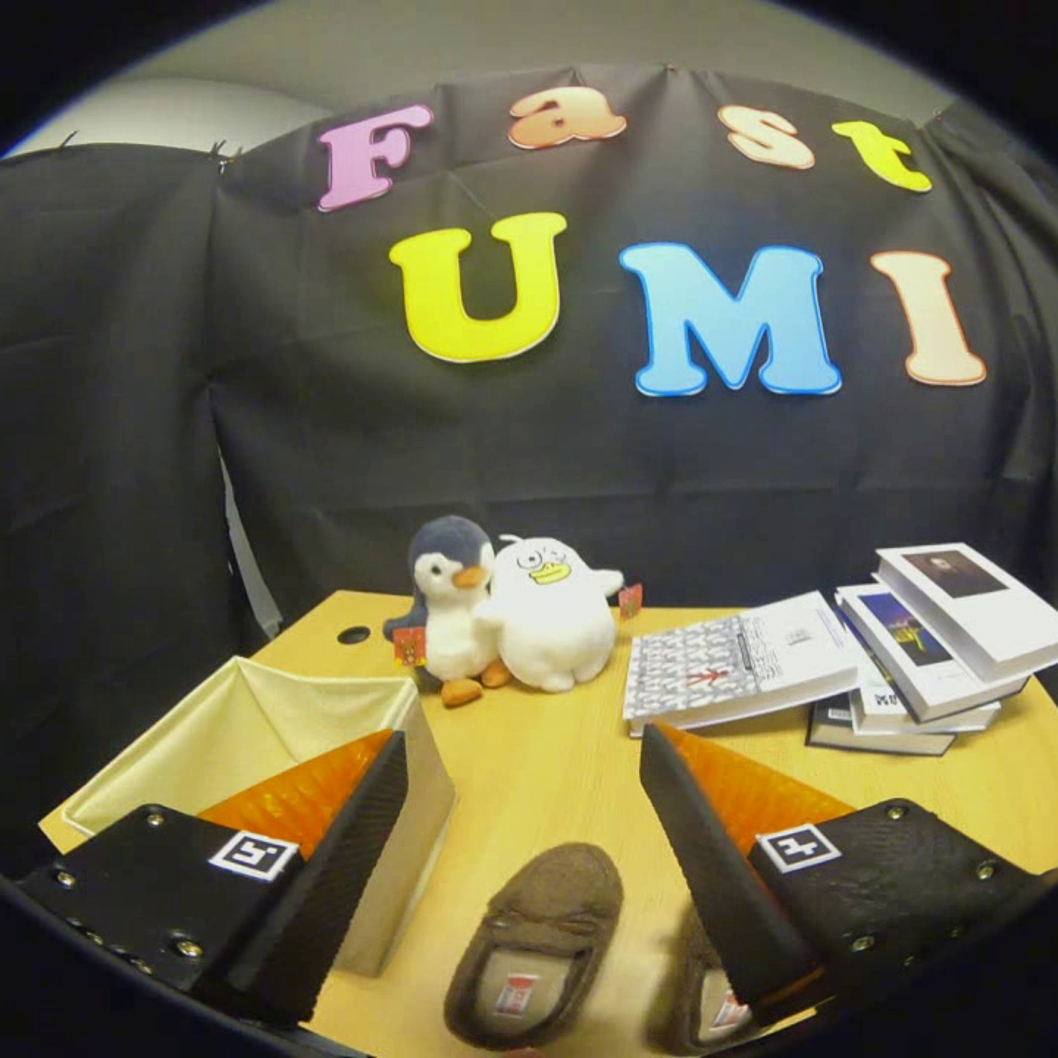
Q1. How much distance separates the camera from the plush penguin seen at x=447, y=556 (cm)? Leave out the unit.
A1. 51.8

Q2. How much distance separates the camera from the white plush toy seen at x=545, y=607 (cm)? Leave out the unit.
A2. 53.0

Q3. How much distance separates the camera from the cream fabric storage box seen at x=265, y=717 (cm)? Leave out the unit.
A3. 37.2

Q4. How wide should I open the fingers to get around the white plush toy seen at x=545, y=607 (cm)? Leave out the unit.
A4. 15.6

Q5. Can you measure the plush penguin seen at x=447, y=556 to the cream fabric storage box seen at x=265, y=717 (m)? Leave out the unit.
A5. 0.271

